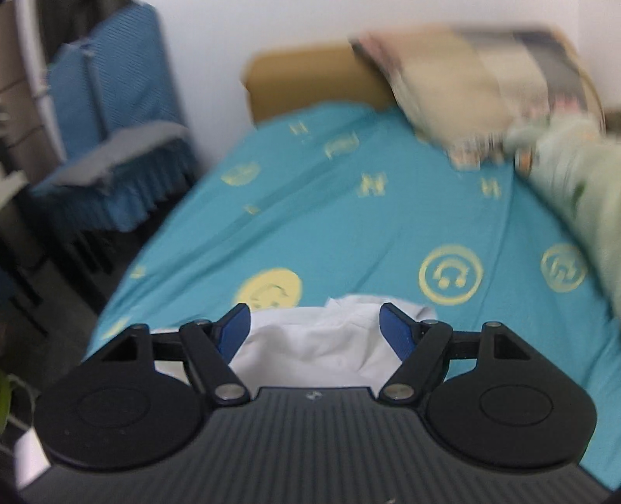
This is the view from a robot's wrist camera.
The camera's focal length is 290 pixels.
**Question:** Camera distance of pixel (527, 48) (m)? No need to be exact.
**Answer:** 0.45

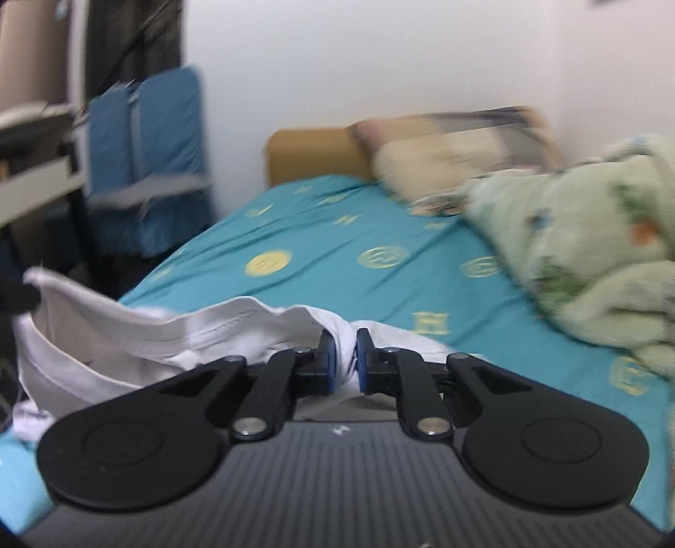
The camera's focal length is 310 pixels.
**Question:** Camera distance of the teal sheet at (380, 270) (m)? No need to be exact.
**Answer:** 0.49

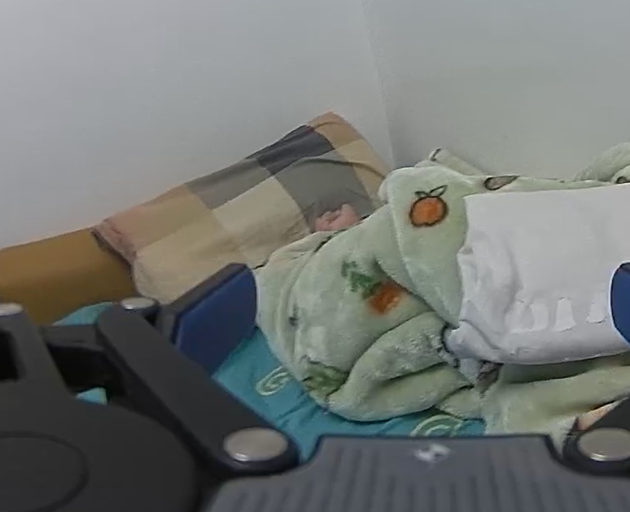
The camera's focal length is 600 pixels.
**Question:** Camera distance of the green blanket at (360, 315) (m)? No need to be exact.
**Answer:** 0.74

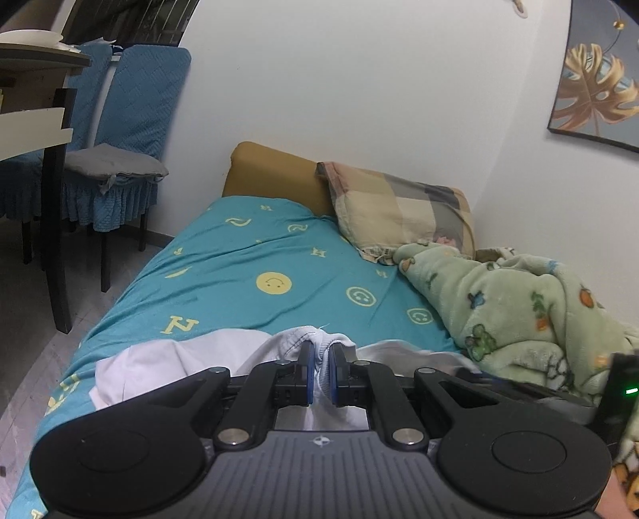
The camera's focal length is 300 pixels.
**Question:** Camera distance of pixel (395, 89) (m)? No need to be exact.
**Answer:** 1.04

